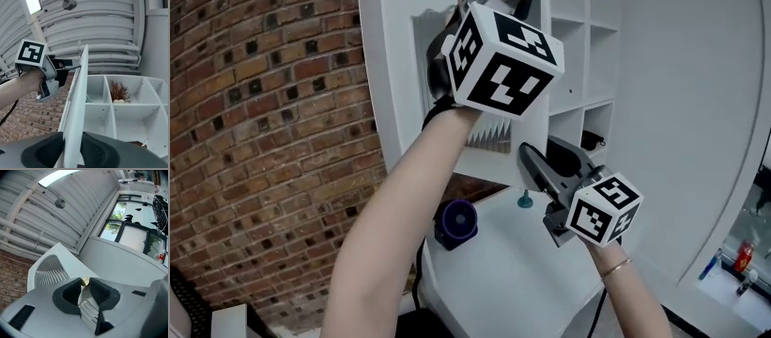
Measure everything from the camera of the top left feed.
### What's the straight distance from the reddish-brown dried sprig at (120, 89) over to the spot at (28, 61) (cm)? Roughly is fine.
Approximately 60 centimeters.

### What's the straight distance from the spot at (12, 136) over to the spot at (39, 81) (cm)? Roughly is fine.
Approximately 103 centimeters.

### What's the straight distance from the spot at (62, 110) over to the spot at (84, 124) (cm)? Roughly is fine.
Approximately 32 centimeters.

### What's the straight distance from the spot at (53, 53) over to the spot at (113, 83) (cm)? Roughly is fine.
Approximately 108 centimeters.

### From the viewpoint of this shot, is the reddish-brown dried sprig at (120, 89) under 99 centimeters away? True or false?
True.

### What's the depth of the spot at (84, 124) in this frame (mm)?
It's 520 millimeters away.

